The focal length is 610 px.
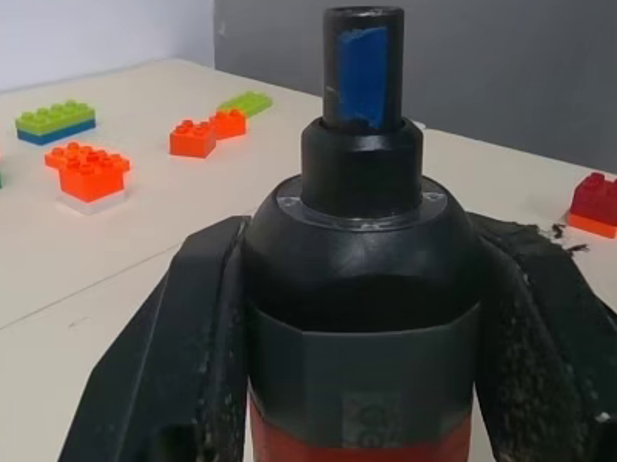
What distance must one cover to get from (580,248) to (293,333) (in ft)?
1.20

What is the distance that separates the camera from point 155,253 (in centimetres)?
36.8

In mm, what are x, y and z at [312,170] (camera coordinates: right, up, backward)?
(0, 8, -80)

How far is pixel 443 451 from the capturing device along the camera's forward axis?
0.277ft

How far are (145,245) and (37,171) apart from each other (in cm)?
14.9

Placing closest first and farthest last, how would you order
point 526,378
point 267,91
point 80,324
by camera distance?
point 526,378 → point 80,324 → point 267,91

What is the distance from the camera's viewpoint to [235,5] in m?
0.87

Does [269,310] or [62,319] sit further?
[62,319]

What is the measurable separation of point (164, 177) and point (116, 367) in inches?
16.31

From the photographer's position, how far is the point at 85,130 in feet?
1.77

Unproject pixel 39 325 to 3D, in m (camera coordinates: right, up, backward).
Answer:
(-0.132, -0.046, -0.300)

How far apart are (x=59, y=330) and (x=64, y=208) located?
0.455 feet

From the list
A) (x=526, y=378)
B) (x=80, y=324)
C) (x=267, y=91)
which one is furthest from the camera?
(x=267, y=91)

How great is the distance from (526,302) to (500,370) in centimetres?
1.1

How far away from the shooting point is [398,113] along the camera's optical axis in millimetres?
78

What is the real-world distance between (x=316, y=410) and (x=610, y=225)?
1.276 ft

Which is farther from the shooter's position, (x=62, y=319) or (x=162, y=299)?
(x=62, y=319)

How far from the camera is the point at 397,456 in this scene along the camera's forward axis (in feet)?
0.27

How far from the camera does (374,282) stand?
74 mm

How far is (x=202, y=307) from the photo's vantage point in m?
0.07

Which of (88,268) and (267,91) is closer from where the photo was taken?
(88,268)

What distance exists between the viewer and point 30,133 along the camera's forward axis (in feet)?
1.65

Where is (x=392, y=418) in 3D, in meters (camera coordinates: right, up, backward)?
(0.011, -0.024, -0.079)
